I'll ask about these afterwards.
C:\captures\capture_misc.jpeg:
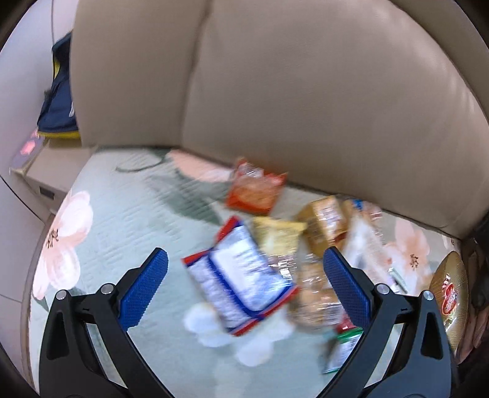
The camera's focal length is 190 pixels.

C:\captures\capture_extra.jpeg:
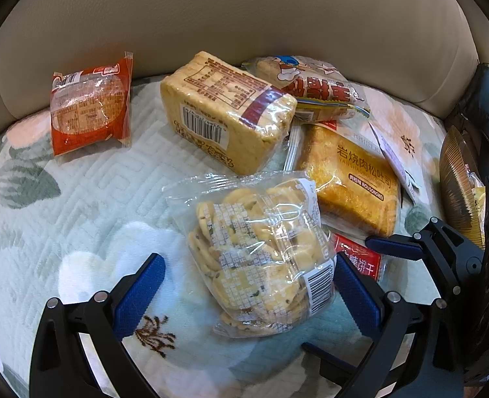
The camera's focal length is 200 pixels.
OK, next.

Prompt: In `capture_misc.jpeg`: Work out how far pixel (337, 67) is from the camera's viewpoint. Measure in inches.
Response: 5.8 in

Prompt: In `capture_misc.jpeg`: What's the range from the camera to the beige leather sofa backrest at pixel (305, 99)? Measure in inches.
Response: 7.3 in

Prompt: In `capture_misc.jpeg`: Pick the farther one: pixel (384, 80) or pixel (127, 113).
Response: pixel (127, 113)

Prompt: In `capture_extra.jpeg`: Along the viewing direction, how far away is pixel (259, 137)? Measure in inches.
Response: 3.5 in

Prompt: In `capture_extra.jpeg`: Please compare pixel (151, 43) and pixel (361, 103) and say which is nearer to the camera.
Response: pixel (151, 43)

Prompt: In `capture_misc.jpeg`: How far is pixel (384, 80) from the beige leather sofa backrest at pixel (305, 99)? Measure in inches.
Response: 4.1 in

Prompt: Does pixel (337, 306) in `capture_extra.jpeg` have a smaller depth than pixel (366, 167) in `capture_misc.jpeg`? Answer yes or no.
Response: yes

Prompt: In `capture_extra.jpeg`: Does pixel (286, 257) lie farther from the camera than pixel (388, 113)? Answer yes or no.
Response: no

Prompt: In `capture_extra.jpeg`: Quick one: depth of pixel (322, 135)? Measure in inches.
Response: 5.3 in

